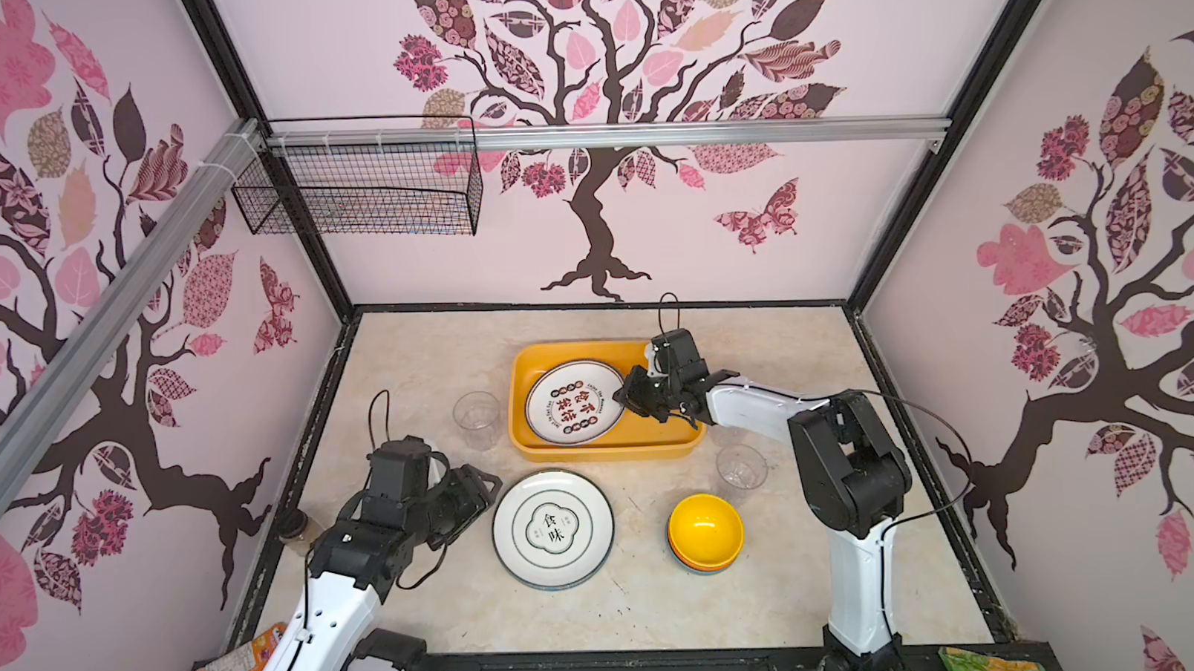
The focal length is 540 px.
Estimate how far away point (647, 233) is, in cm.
115.5
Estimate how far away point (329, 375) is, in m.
1.195
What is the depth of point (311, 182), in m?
0.968
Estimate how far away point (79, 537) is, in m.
0.614
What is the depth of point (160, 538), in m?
0.681
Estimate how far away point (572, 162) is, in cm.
101.7
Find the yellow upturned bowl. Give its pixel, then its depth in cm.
(705, 534), 87.3 cm
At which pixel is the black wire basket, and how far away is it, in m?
(285, 191), 0.988 m
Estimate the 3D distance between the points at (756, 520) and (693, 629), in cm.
20.9
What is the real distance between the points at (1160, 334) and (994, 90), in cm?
46.6
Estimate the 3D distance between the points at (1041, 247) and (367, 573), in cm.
98.5
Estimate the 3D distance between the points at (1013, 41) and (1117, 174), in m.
0.286
